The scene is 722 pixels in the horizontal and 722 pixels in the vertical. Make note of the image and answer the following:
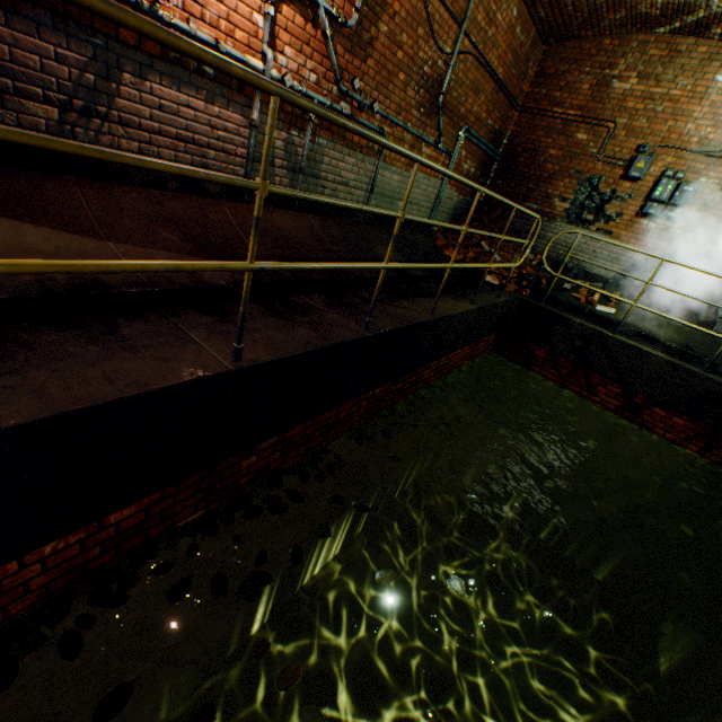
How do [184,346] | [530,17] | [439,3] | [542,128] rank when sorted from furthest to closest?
1. [542,128]
2. [530,17]
3. [439,3]
4. [184,346]

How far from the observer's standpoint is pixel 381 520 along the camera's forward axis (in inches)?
263

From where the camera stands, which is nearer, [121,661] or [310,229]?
[121,661]

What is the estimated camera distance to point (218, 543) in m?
2.87

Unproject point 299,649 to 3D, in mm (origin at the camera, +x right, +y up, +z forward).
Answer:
(-830, -3892, 4875)

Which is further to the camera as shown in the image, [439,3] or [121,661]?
[439,3]

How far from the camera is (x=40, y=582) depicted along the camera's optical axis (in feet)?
5.77

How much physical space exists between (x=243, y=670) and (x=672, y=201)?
10.2m

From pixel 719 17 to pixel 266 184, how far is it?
8.49 metres

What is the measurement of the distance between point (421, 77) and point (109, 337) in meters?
5.70

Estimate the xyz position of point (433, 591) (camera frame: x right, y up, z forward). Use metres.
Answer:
(1.32, -4.18, 6.54)

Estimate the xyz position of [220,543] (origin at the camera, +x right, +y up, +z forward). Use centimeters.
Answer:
(-113, -146, 289)

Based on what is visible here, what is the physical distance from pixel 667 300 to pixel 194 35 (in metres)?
8.64

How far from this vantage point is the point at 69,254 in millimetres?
2289

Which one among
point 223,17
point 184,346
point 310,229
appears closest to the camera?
point 184,346

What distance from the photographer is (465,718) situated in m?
5.12

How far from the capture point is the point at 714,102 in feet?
20.7

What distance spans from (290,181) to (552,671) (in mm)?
8348

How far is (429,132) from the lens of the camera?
6.05 meters

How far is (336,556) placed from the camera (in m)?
5.80

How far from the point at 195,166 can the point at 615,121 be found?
8.06 meters

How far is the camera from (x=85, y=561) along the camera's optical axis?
1910 mm

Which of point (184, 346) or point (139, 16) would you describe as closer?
point (139, 16)
